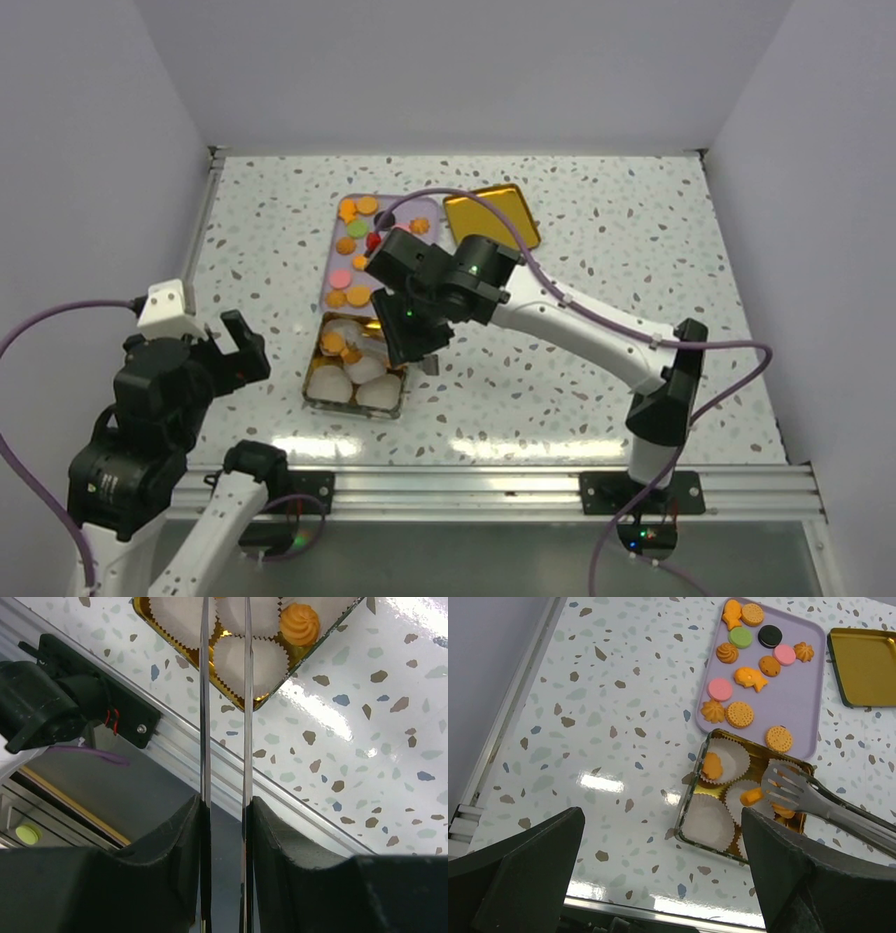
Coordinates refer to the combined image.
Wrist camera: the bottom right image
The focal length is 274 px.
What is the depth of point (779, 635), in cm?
52.1
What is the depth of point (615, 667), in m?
0.463
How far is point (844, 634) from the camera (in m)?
0.566
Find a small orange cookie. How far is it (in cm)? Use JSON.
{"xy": [752, 798], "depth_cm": 37.8}
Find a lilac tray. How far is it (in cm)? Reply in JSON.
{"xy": [801, 702], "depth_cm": 50.2}
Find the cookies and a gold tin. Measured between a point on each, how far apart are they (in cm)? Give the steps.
Cookies: pixel (738, 714), depth ≈ 46.4 cm
Gold tin: pixel (688, 827), depth ≈ 40.0 cm
Offset across the image ≈ 19.9 cm
Depth offset = 46.4 − 40.0 = 6.4 cm
Total distance = √(offset across the image² + depth offset²) = √(19.9² + 6.4²) = 20.9 cm
